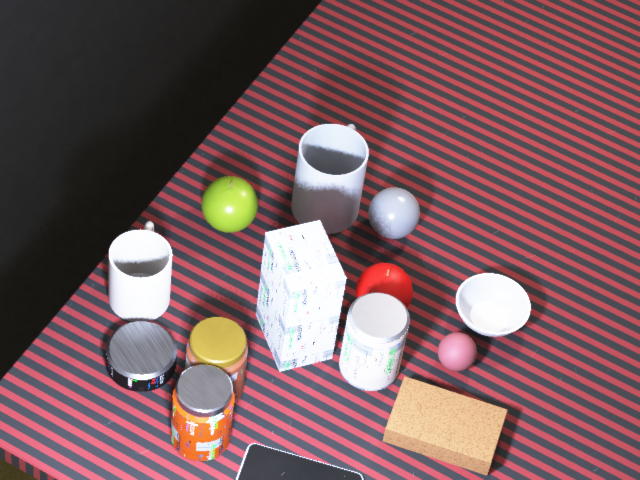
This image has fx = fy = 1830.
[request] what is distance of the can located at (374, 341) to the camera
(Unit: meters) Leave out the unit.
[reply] 2.15
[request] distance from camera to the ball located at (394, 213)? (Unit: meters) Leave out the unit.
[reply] 2.34
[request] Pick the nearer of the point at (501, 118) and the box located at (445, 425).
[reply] box located at (445, 425)
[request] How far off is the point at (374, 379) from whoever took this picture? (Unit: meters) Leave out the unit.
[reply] 2.21
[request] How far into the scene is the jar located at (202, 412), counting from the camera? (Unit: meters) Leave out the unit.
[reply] 2.07
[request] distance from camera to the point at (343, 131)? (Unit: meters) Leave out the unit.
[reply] 2.35
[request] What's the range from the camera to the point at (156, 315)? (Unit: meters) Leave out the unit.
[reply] 2.27
